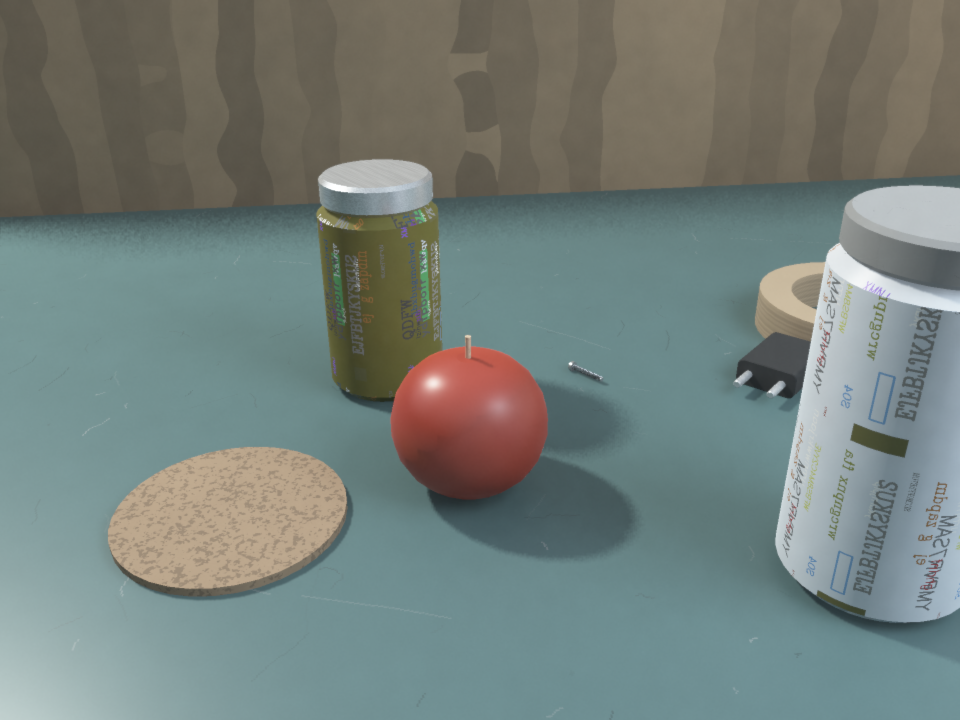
(1) So how far away from us is the jar at pixel (379, 273) in this picture in mm?
Solution: About 442 millimeters from the camera.
(2) the depth at the plug at pixel (775, 366) in mm?
Solution: It's roughly 482 millimeters from the lens.
(3) Now determine: the point at (796, 266) or the coaster at pixel (227, 521), which is farther from the camera?
Solution: That would be the point at (796, 266).
(4) Which is at a greater distance from the camera, the point at (931, 556) or the point at (0, 567)?
Solution: The point at (0, 567) is the farther one.
(5) how far between the point at (796, 266) and the plug at pixel (775, 366)
Measure in mm.
Solution: 138 millimeters
(6) How far is the point at (720, 86) from me, looking through this camera in mm?
Solution: About 804 millimeters from the camera.
(7) Give an estimate of the distance between the point at (823, 425) and the jar at pixel (379, 273). Measure in mm.
Solution: About 225 millimeters.
